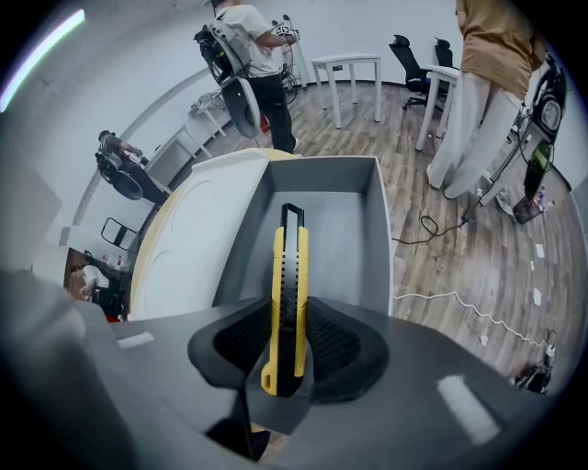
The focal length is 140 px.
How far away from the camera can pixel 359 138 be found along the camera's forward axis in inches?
43.80

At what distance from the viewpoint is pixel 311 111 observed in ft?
5.290

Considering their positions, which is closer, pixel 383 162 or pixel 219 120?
pixel 383 162

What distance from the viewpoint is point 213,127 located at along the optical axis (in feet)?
7.489

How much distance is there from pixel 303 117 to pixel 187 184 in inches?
82.21

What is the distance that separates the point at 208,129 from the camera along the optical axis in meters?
2.230

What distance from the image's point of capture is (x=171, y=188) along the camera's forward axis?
2.136 m

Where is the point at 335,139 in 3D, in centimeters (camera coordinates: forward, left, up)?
(120.2, -44.2, 91.4)

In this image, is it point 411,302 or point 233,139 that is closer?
point 411,302

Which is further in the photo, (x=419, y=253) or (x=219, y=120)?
(x=219, y=120)

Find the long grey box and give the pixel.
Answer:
(344, 230)

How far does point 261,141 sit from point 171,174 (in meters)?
2.065

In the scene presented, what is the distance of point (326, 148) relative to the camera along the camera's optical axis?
1184 mm

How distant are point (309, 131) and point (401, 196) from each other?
123.3 centimetres

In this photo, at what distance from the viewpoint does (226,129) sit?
236.0 cm

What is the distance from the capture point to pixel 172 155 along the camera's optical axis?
1993mm

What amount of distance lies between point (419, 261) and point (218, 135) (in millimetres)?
3588

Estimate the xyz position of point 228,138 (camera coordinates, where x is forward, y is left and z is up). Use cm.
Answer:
(210.5, 113.9, 167.0)
